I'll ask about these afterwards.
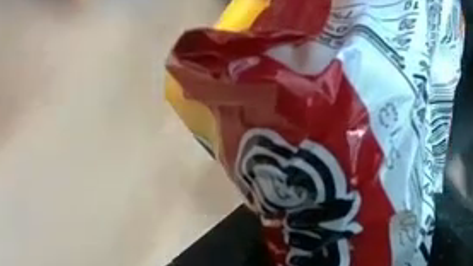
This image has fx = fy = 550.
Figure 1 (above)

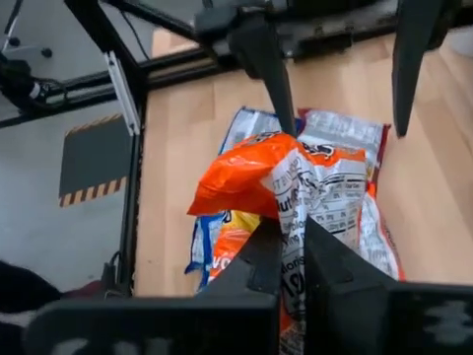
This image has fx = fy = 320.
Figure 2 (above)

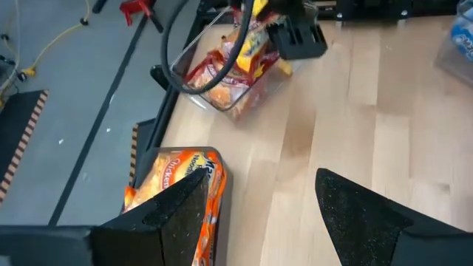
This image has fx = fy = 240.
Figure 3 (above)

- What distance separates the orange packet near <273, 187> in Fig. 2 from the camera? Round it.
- 4 inches, roughly.
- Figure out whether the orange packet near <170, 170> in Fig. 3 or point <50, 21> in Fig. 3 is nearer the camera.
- I'd say the orange packet near <170, 170> in Fig. 3.
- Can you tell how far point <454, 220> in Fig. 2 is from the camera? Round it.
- It's 16 inches away.
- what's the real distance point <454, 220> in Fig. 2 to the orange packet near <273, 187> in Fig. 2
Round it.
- Approximately 17 inches.
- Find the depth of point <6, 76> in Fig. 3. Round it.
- Around 88 inches.
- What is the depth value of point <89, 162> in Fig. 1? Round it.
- It's 12 inches away.
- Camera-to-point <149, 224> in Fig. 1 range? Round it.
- About 12 inches.
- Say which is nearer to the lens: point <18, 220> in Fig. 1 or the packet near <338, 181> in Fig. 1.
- Looks like the packet near <338, 181> in Fig. 1.
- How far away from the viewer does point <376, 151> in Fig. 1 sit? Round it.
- Depth: 3 inches.
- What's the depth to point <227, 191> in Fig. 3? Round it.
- It's roughly 16 inches from the lens.
